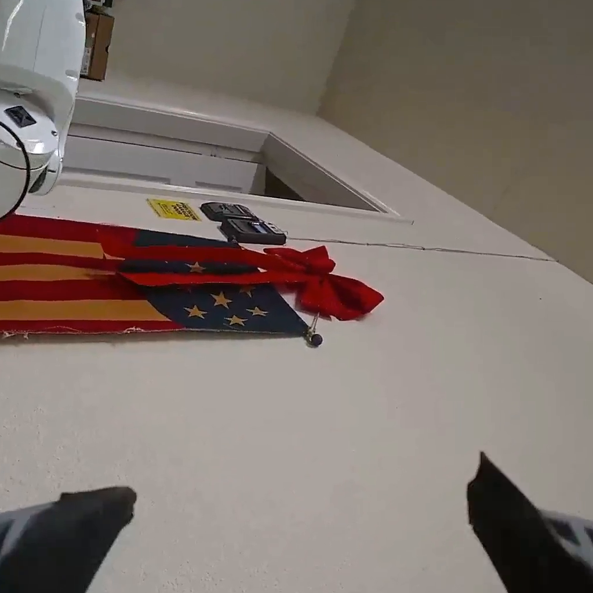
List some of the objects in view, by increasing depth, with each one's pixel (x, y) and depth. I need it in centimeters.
- red ribbon bow: [323, 291]; 106.7 cm
- cardboard box: [99, 26]; 207.4 cm

